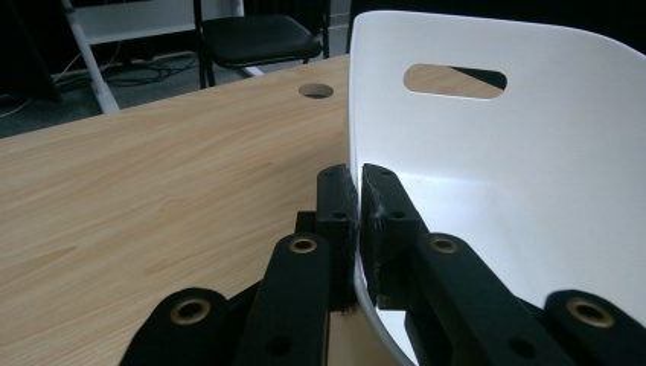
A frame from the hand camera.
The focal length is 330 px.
In the real scene, the point at (x=22, y=339) and the point at (x=406, y=288) are separated by 24.2 centimeters, point to point.
The camera depth at the point at (x=355, y=237) is 8.0 centimeters.
Ranking the point at (x=236, y=325) and the point at (x=84, y=176) by depth, the farther comes out as the point at (x=84, y=176).
Between the point at (x=406, y=288) and the point at (x=22, y=339), the greater distance from the camera belongs to the point at (x=22, y=339).
The distance from the camera to the point at (x=95, y=92) is 158.2 centimeters.
